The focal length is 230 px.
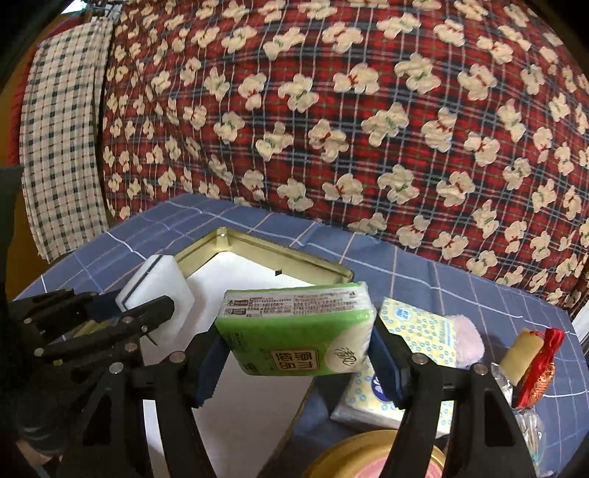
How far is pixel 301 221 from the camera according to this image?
458mm

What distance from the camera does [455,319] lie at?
0.221 meters

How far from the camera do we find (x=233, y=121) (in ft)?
1.278

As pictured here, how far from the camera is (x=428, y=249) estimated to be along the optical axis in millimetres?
405

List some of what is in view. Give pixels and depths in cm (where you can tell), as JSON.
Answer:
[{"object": "green tissue pack", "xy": [298, 331], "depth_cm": 8.7}, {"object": "round gold lid", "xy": [368, 456]}, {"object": "blue checked tablecloth", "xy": [423, 272], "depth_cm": 35.8}, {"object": "red tasselled charm", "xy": [541, 371]}, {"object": "pale yellow block", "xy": [523, 353]}, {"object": "yellow dotted tissue pack", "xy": [416, 327], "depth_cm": 18.2}]

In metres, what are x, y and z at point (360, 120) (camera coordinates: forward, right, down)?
(0.313, 0.104, -0.218)

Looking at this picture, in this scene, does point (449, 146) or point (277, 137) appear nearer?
point (449, 146)

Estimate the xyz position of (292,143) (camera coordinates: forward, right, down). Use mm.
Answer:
(378, -8, -200)

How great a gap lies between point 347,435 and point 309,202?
1.286 ft

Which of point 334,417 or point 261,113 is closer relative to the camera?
point 334,417

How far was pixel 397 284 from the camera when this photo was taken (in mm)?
326

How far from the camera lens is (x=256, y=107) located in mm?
354

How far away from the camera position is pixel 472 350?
18.2cm

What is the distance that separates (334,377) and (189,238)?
31.7 centimetres

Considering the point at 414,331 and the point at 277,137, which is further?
the point at 277,137

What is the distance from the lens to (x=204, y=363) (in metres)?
0.073

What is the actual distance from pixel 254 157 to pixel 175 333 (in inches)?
14.38
